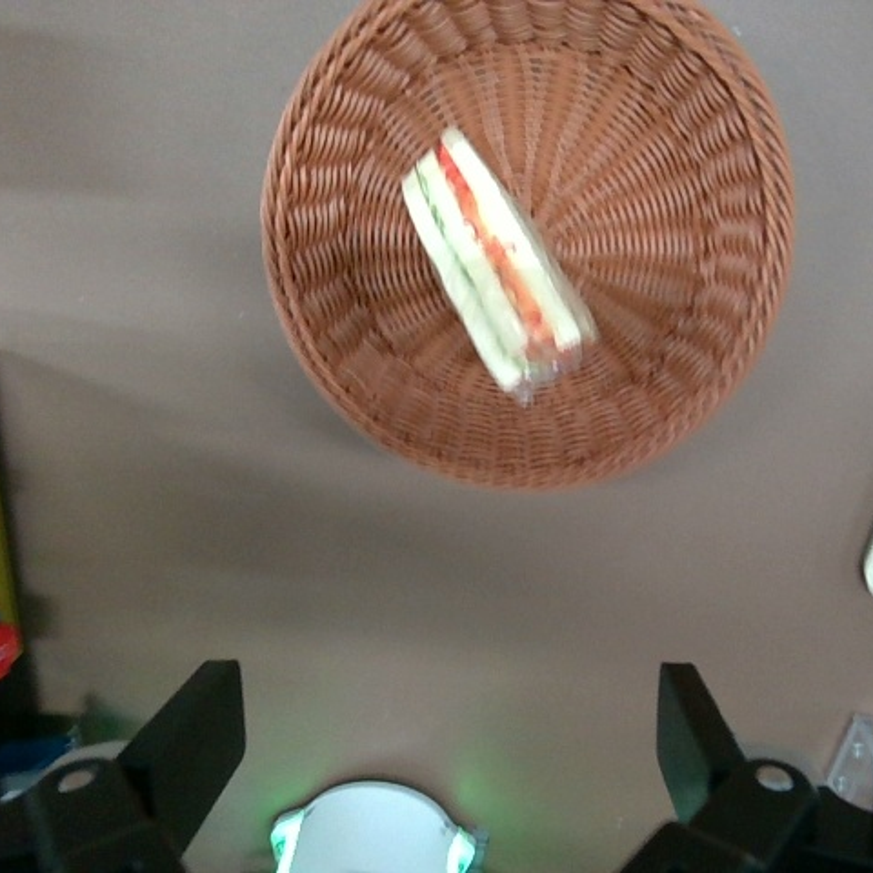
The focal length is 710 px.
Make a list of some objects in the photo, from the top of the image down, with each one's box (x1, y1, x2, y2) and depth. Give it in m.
1. brown wicker basket: [262, 0, 793, 489], 0.402 m
2. wrapped sandwich: [402, 129, 597, 404], 0.339 m

